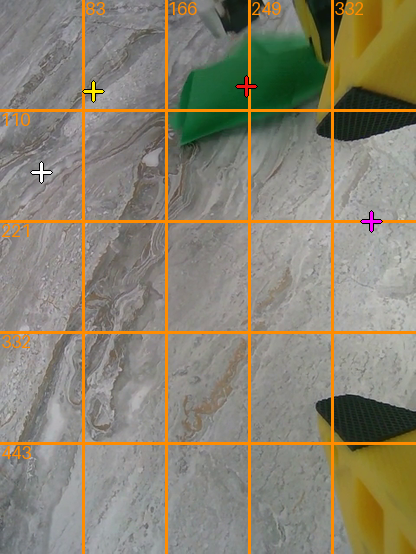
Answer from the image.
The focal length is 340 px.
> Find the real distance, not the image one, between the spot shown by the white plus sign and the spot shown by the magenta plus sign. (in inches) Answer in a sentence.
The actual distance between the spot shown by the white plus sign and the spot shown by the magenta plus sign is close to 12.1 in.
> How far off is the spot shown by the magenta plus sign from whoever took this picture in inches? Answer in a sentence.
The spot shown by the magenta plus sign is at a depth of 8.7 in.
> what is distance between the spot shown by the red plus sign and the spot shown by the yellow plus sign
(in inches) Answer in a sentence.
As the crow flies, the spot shown by the red plus sign to the spot shown by the yellow plus sign is 7.4 in.
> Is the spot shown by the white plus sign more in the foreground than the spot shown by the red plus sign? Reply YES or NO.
NO
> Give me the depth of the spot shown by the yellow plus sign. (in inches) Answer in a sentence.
Measured from the camera, the spot shown by the yellow plus sign is 14.7 in away.
